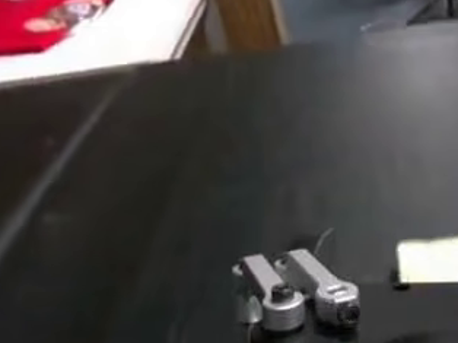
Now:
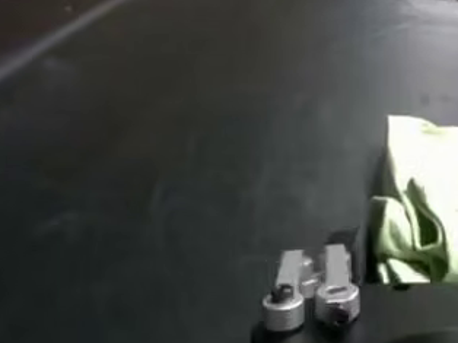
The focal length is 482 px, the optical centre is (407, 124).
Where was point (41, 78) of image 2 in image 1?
[45, 232]
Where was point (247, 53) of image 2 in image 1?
[223, 150]
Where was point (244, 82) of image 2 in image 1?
[226, 186]
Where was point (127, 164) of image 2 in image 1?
[141, 309]
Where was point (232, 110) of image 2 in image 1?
[221, 222]
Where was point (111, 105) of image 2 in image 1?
[114, 247]
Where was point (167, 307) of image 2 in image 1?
out of view
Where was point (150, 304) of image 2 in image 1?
out of view
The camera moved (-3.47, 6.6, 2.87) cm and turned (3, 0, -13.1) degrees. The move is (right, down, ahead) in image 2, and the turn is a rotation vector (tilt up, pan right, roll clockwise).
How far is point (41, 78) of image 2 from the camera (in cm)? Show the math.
Match in image 1: (45, 232)
Lens distortion: too large to triangulate
Depth ≈ 31.7 cm
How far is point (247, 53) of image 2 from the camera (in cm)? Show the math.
Match in image 1: (223, 150)
Lens distortion: small
Corrected for the turn = (223, 150) rotated by (-3, 0, 13.1) degrees = (219, 133)
Disparity in y = 133 - 53 = 80 px
Pixels from centre = 133 - 124 = 9 px
Depth = (focal length · move down - pixels from centre · move ahead) / disparity = (482 · 6.6 - 9 · 2.87) / 80 = (3181.2 - 25.83) / 80 = 3155.37 / 80 = 39.4 cm
